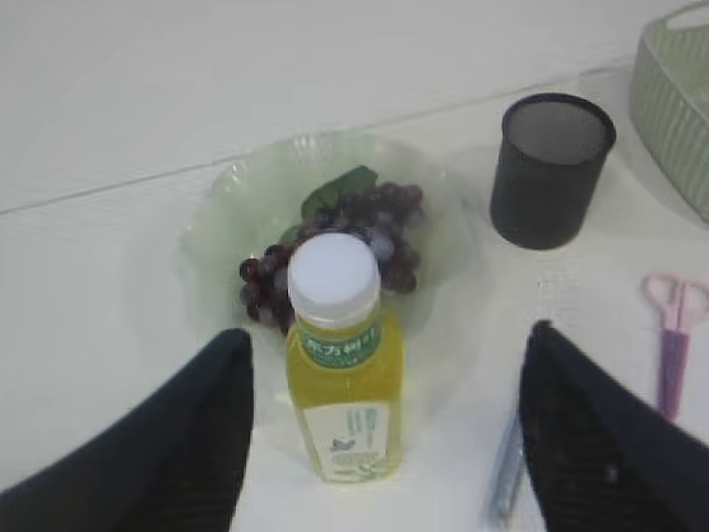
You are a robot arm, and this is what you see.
Q: What lateral offset separates the pink plastic-handled scissors at pixel (685, 302) from the gripper's fingertips (centimetres)? Answer in a sentence.
A: Measured sideways from the fingers, the position of the pink plastic-handled scissors at pixel (685, 302) is 23.3 cm right.
Q: what's the forward distance to the pink plastic-handled scissors at pixel (685, 302) from the fingertips along the gripper's pointing direction
(Unit: centimetres) Answer in a sentence.
A: The forward offset of the pink plastic-handled scissors at pixel (685, 302) from the gripper's fingertips along the gripper's pointing direction is 32.6 cm.
